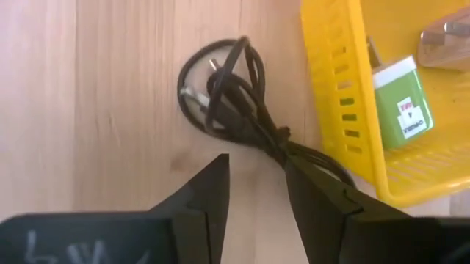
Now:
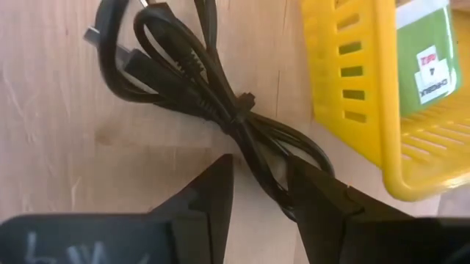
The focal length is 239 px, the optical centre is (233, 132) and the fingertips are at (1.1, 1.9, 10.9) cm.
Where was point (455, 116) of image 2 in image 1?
[433, 148]
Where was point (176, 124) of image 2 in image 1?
[230, 153]
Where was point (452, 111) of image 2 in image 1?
[431, 144]
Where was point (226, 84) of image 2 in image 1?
[270, 119]
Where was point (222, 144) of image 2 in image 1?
[265, 166]
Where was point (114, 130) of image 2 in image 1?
[185, 160]
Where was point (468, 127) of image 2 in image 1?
[443, 157]
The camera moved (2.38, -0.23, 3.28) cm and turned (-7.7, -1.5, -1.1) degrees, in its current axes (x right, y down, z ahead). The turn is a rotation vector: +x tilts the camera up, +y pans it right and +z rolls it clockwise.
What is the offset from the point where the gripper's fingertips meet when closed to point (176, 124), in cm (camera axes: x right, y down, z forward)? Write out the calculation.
In image 1: (230, 153)
Lens distortion: small
Without the rotation = (230, 153) rotated by (7.7, 1.5, 1.1) degrees = (236, 121)
Shift in x = 236 - 176 = 60 px
Pixels from centre = 236 - 233 = 3 px
Depth = (focal length * move right - pixels from centre * move ahead) / shift = (239 * 2.38 - 3 * 3.28) / 60 = (568.82 - 9.84) / 60 = 558.98 / 60 = 9.3 cm
Right of the camera = (x - centre x) * depth / focal length = (176 - 233) * 9.3 / 239 = -2.2 cm
Down from the camera = (y - centre y) * depth / focal length = (124 - 132) * 9.3 / 239 = -0.3 cm
Offset = (right, down, depth) - fingertips = (-2.2, -0.3, 9.3) - (1.1, 1.9, 10.9) = (-3.3, -2.2, -1.6) cm
Between the fingers? no
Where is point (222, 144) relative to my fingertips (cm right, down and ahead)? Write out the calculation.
In image 1: (265, 166)
Lens distortion: small
Without the rotation = (265, 166) rotated by (7.7, 1.5, 1.1) degrees = (271, 134)
Shift in x = 271 - 222 = 49 px
Pixels from centre = 271 - 233 = 38 px
Depth = (focal length * move right - pixels from centre * move ahead) / shift = (239 * 2.38 - 38 * 3.28) / 49 = (568.82 - 124.64) / 49 = 444.18 / 49 = 9.1 cm
Right of the camera = (x - centre x) * depth / focal length = (222 - 233) * 9.1 / 239 = -0.4 cm
Down from the camera = (y - centre y) * depth / focal length = (144 - 132) * 9.1 / 239 = 0.5 cm
Offset = (right, down, depth) - fingertips = (-0.4, 0.5, 9.1) - (1.1, 1.9, 10.9) = (-1.5, -1.4, -1.8) cm
Between the fingers? no
